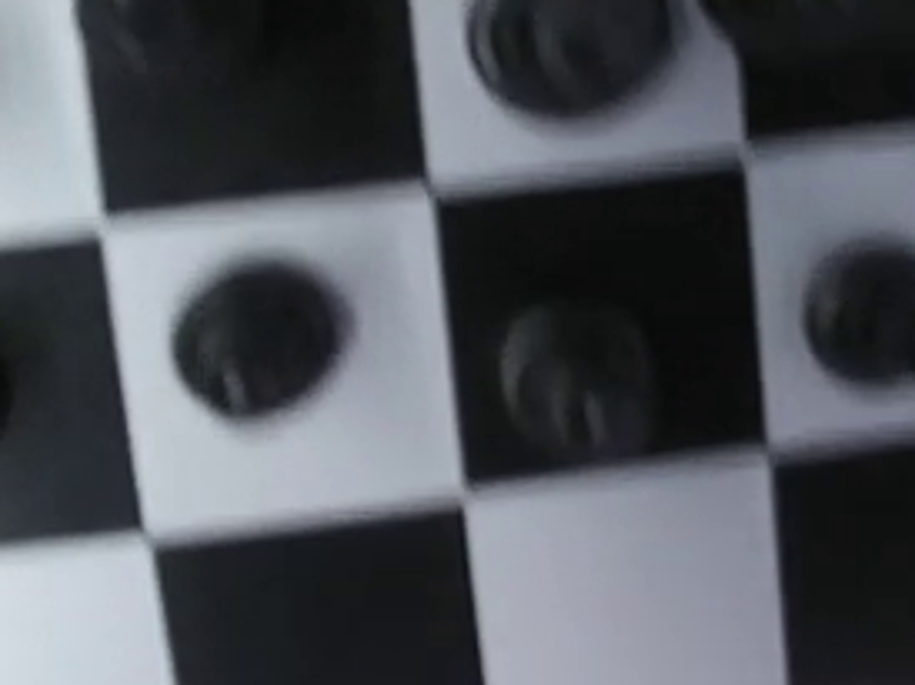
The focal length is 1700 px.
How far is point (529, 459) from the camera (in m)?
0.169
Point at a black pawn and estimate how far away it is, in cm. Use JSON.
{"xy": [258, 335], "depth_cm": 15.5}
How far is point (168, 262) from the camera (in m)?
0.160
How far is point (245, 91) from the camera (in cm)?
16.0
